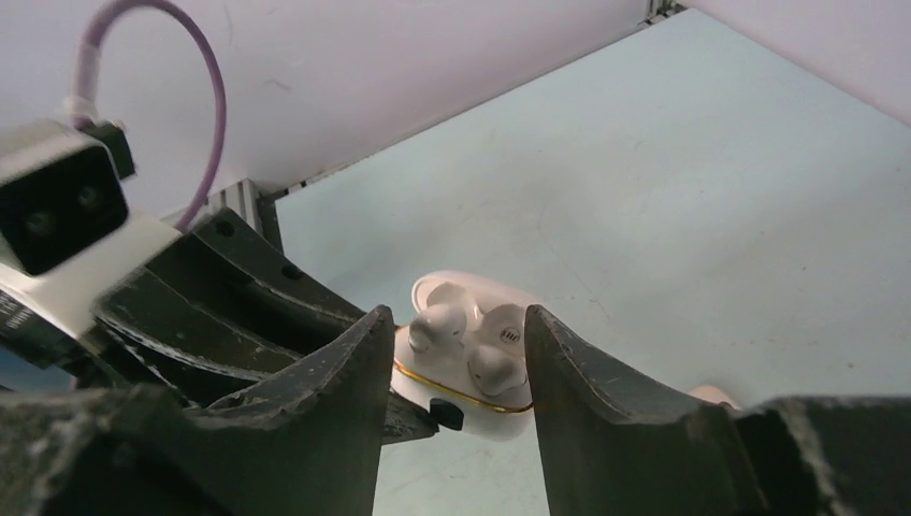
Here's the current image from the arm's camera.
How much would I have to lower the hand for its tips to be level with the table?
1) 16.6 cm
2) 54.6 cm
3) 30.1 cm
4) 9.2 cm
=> 3
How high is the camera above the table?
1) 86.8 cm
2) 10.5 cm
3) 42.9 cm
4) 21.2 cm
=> 3
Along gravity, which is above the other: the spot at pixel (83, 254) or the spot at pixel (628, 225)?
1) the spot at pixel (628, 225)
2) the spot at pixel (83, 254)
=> 2
